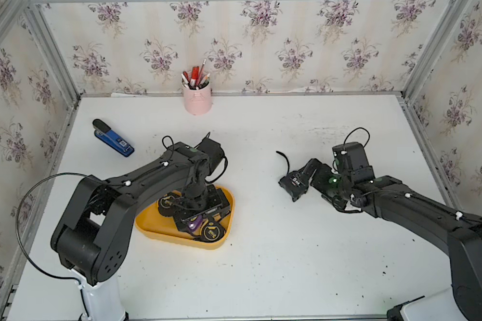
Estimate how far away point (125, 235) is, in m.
0.50
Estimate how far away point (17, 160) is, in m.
0.96
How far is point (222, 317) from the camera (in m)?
0.79
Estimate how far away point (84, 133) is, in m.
1.12
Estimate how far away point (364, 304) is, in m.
0.81
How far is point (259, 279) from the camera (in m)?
0.84
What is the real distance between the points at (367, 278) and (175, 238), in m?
0.47
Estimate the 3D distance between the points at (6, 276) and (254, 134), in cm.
76.9
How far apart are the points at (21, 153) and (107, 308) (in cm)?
57.9
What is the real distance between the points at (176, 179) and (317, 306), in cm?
46.9
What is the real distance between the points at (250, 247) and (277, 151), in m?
0.31
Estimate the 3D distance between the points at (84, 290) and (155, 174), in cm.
20.5
